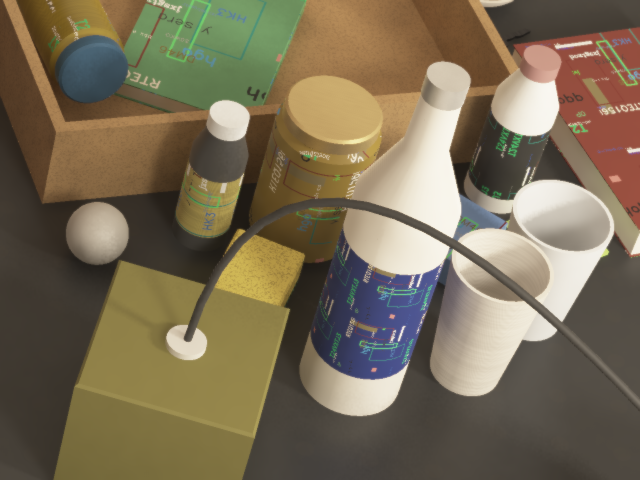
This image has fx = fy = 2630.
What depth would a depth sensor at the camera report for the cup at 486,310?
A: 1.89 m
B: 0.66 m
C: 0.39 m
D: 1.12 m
A
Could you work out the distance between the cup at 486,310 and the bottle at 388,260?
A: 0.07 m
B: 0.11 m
B
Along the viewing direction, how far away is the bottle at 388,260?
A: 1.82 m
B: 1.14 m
A
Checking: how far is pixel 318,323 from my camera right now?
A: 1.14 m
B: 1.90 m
B
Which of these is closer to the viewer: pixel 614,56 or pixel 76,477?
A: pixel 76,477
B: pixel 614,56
A
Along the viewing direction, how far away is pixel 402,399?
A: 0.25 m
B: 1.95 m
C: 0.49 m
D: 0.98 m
B
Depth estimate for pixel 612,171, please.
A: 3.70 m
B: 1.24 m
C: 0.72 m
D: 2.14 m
D
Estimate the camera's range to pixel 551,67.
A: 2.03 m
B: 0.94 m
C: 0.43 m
A
